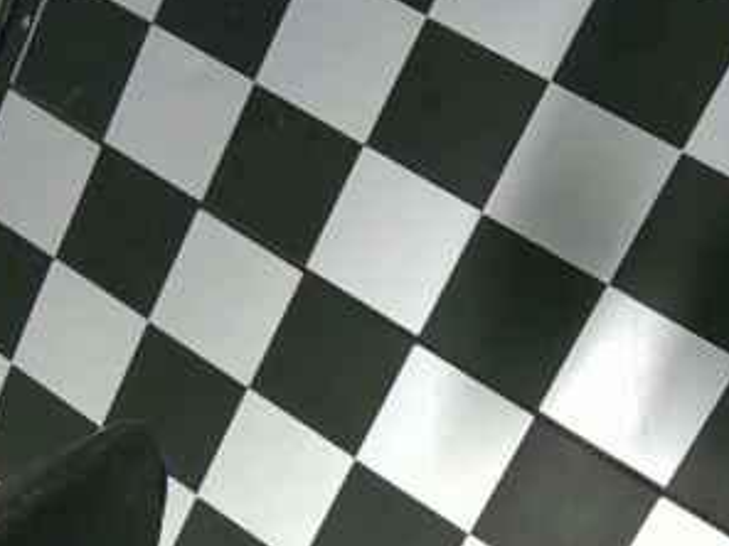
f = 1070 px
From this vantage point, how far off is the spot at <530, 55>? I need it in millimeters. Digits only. 254
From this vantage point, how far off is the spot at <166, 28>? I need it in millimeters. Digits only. 295
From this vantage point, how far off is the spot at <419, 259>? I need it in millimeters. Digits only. 268
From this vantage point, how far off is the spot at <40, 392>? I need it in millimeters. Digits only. 320
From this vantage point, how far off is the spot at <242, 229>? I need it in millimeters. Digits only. 288
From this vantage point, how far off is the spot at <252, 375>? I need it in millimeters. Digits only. 290
